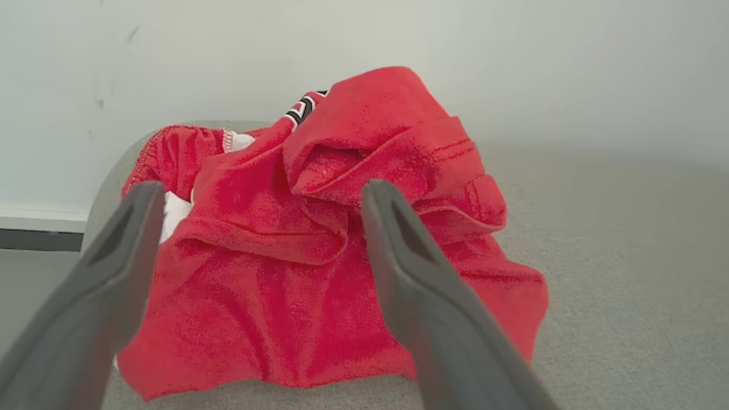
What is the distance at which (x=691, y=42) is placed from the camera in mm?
644

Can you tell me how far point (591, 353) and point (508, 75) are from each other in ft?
1.303

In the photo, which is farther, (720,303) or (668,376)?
(720,303)

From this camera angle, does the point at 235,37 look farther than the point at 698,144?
No

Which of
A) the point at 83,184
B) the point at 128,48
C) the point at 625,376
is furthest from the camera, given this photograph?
the point at 83,184

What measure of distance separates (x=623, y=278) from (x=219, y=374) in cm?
29.7

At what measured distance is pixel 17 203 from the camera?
0.595 m

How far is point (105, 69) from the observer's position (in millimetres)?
512

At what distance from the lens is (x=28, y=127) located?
53.3cm

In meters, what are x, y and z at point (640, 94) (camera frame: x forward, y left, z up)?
(0.685, -0.346, 0.142)

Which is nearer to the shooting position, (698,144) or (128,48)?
(128,48)

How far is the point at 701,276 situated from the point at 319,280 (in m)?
0.328

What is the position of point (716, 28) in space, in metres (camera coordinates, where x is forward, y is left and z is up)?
(0.637, -0.410, 0.209)

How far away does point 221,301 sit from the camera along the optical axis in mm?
220

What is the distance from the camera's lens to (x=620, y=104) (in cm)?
69.0

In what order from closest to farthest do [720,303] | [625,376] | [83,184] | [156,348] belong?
[156,348]
[625,376]
[720,303]
[83,184]

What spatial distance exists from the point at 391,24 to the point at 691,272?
35.8 centimetres

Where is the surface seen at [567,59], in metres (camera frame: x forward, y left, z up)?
(0.629, -0.238, 0.174)

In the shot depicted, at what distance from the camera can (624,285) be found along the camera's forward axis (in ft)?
1.245

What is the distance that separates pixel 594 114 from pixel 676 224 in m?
0.263

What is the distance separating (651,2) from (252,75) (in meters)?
0.453

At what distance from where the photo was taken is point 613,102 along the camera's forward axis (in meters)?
0.686

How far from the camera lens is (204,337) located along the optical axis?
215mm
